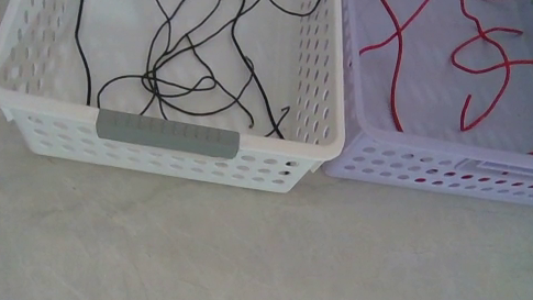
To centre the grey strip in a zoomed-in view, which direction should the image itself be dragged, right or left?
right
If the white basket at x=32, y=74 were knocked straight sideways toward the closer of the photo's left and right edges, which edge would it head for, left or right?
left
